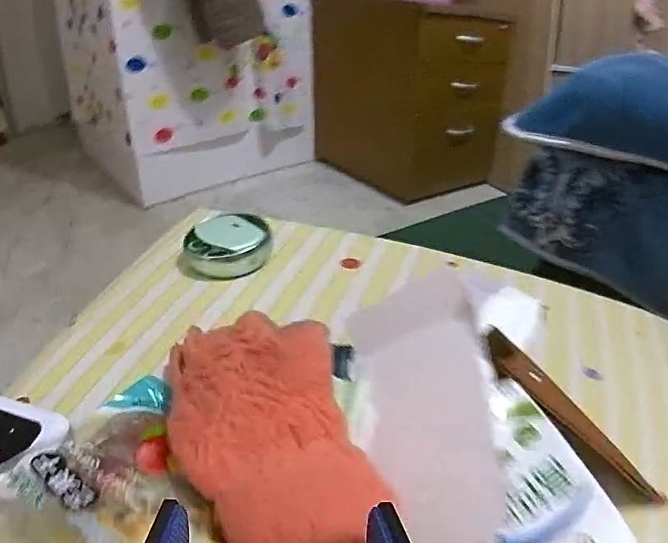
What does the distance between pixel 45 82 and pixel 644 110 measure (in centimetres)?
299.6

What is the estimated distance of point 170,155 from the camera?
1.419 metres

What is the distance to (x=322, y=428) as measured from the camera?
21.0cm

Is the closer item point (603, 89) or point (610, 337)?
point (610, 337)

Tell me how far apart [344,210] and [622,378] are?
1170 millimetres

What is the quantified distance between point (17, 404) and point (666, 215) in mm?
564

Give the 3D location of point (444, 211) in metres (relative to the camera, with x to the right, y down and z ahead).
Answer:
(0.321, -0.183, 1.458)

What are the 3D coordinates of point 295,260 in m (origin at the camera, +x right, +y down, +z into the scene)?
(-0.029, -0.008, 0.397)

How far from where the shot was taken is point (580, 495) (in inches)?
7.28

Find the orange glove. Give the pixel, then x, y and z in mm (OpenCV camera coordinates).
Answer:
(271, 442), at (-25, 70, 197)

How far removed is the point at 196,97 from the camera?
137.7 centimetres

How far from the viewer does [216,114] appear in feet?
4.723

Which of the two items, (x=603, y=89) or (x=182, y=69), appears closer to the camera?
(x=603, y=89)

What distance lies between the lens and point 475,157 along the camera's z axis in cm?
154.5

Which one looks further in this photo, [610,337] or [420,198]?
[420,198]

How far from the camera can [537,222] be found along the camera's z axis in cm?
56.4

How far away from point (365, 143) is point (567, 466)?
1406mm

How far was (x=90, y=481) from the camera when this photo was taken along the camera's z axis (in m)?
0.185
